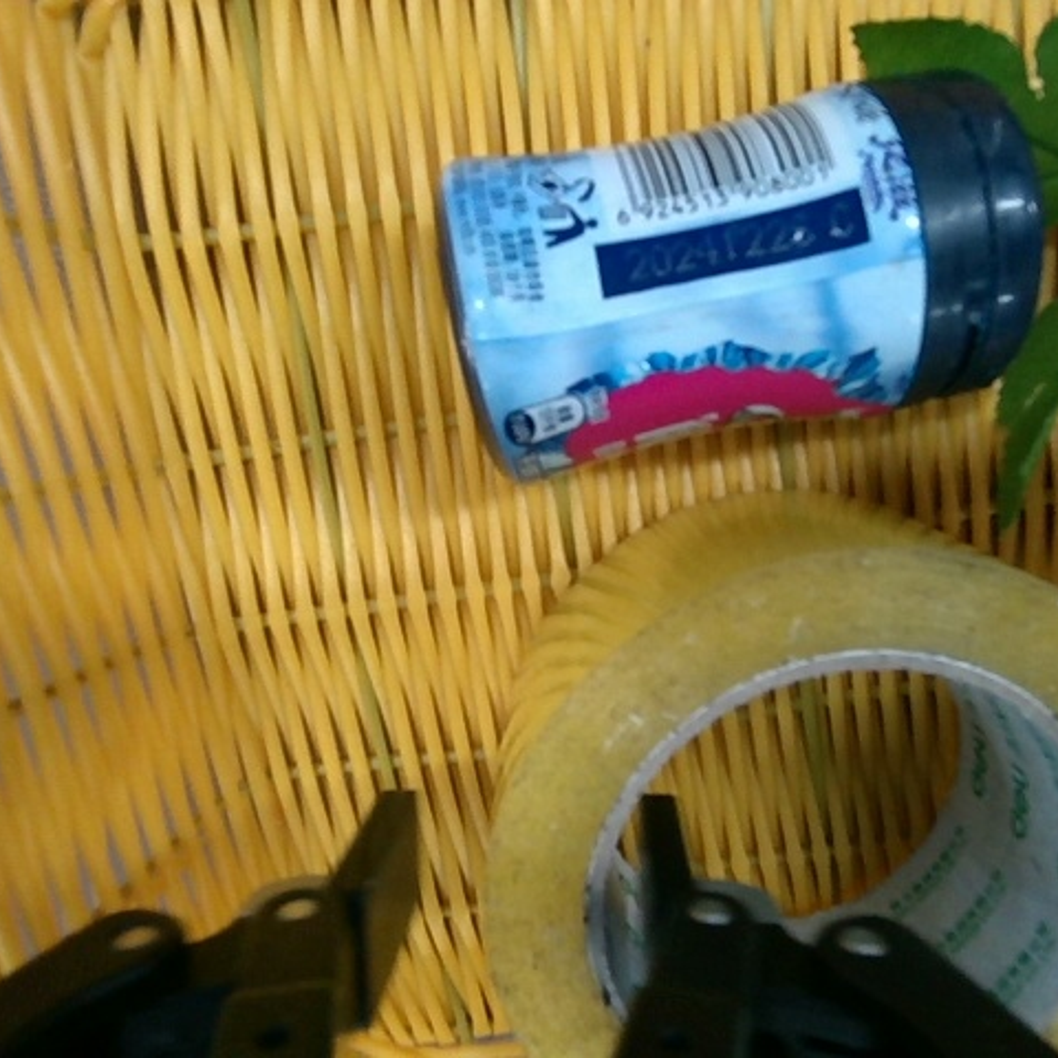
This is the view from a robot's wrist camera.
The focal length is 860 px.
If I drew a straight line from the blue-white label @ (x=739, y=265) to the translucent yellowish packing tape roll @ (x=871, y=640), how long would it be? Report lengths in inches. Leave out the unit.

2.1

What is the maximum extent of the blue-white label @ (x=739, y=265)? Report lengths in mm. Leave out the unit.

62

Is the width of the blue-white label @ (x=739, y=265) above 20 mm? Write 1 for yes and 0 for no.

1

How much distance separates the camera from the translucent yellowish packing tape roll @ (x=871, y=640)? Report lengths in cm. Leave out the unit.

11.8

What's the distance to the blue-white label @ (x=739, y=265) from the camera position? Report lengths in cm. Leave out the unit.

11.2

